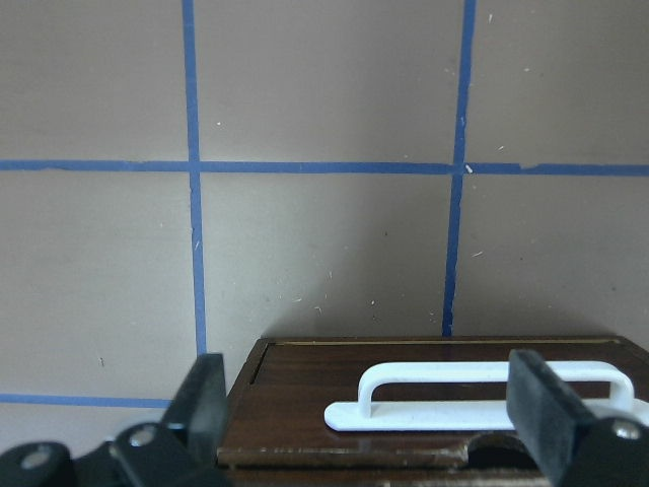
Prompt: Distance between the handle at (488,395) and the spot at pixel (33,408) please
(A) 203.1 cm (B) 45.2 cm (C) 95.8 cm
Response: B

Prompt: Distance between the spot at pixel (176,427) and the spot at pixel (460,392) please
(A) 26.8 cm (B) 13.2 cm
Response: A

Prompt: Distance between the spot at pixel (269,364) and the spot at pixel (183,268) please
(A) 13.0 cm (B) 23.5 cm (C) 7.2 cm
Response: A

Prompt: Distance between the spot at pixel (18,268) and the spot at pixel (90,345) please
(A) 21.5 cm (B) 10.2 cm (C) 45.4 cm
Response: B

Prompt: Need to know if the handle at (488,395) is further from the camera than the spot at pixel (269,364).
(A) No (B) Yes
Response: A

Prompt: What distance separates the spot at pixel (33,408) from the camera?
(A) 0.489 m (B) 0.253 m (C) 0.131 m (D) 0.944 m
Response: A

